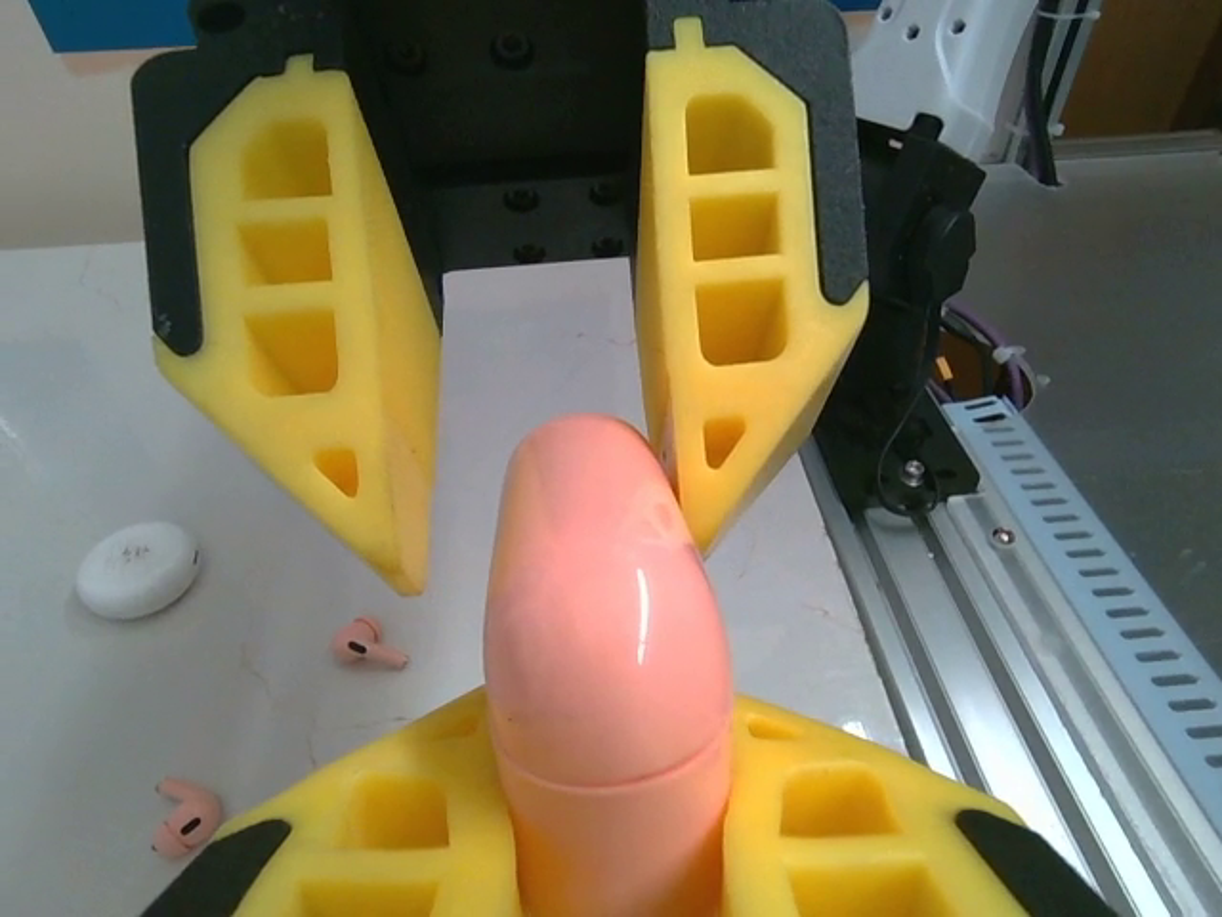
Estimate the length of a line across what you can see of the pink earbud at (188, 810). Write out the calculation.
True size ≈ 2.3 cm
Opposite edges: (186, 852), (191, 783)
Size in the image = √((191 − 186)² + (852 − 783)²) = 69 px
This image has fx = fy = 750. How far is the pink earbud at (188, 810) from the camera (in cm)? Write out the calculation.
Depth = focal length × true size ÷ size in the image = 750 × 2.3 ÷ 69 = 25.0 cm
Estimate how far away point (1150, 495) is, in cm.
37.7
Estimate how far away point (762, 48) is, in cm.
9.2
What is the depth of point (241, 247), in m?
0.089
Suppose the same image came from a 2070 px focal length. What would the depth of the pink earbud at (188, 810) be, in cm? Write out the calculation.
Depth = focal length × true size ÷ size in the image = 2070 × 2.3 ÷ 69 = 69.0 cm
